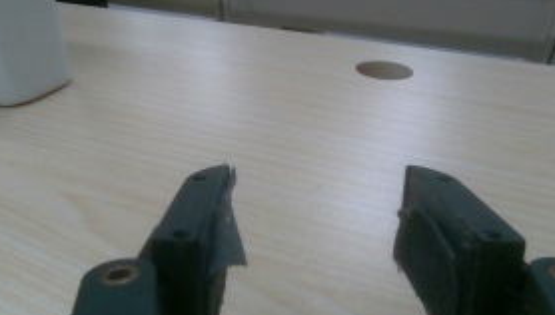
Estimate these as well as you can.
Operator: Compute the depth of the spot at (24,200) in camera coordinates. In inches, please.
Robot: 8.5 in
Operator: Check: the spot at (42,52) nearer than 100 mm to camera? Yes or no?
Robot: no
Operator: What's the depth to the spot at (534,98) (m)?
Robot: 0.341 m
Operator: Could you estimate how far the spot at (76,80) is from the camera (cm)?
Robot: 35.0 cm
